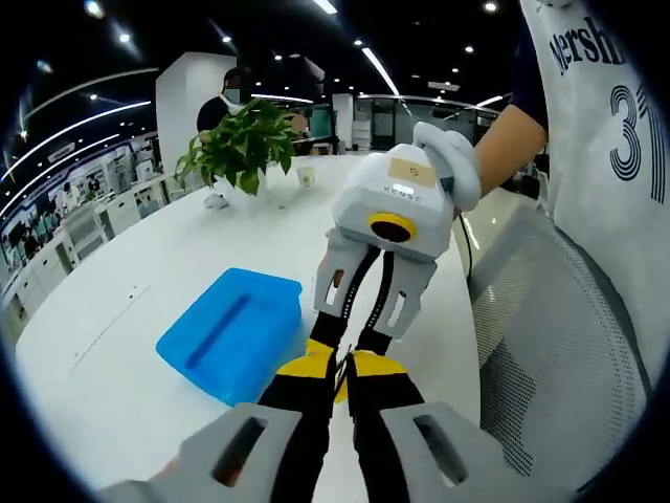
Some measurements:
the point at <184, 105> depth (from camera):
2040 millimetres
spatial distance the point at <171, 271> to the point at <322, 287>:
409 millimetres
sensor-to-potted plant at <239, 147> distance:
459 millimetres
the point at <322, 287> camera range:
159 millimetres
the point at <479, 262> depth value:
320 millimetres
camera depth of the container at <225, 330>:
255 millimetres
